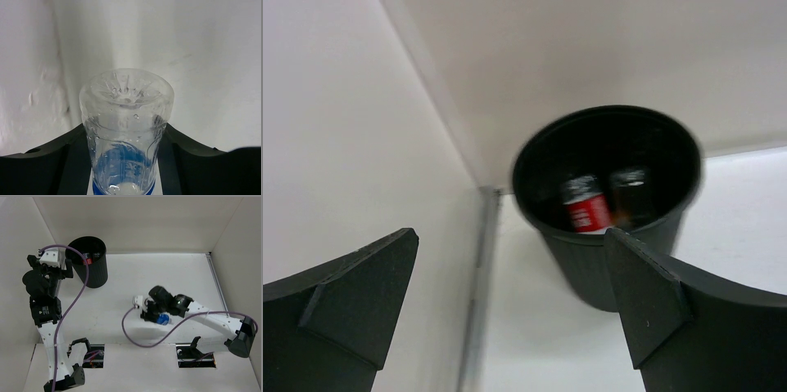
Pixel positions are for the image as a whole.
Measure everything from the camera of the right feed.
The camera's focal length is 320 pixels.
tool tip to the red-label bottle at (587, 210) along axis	22.7 centimeters.
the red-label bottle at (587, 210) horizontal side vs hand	Right.
